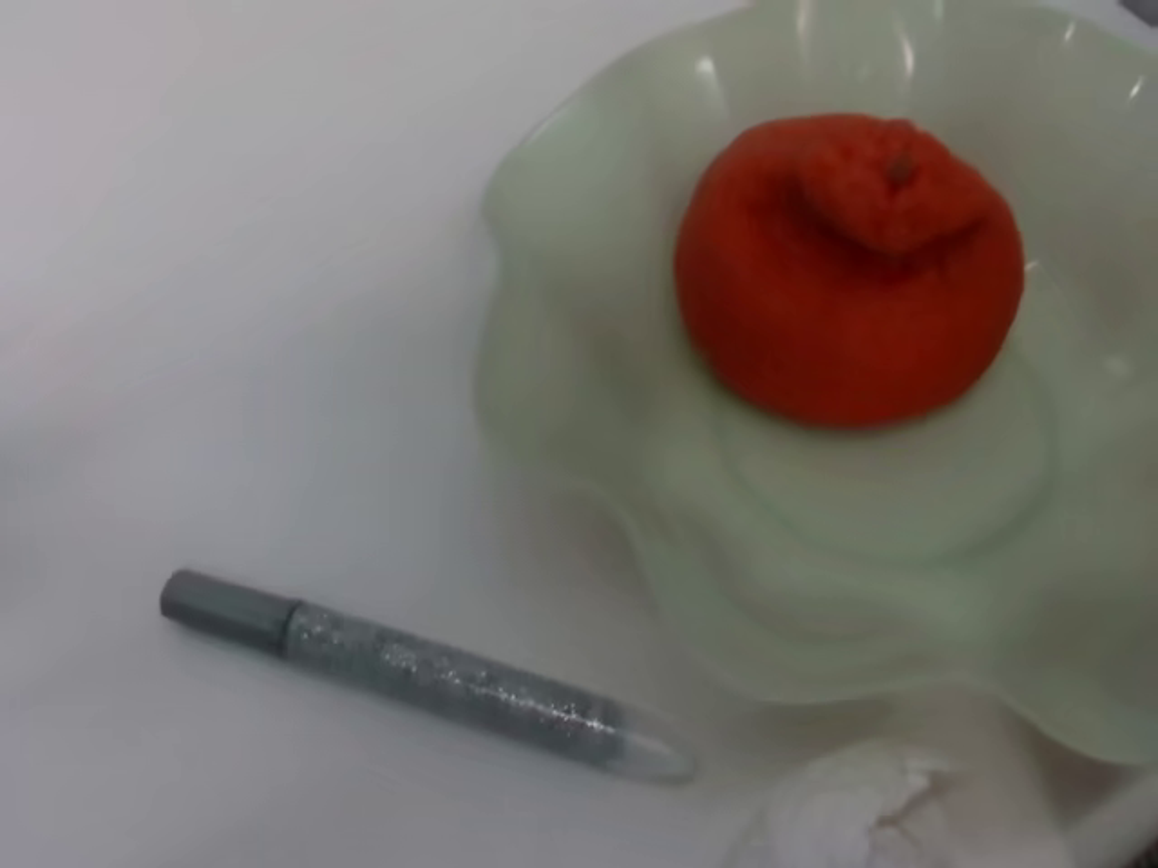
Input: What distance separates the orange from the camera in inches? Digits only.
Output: 10.2
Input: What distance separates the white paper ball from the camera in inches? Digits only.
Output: 9.4
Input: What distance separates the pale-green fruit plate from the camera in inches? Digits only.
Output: 11.1
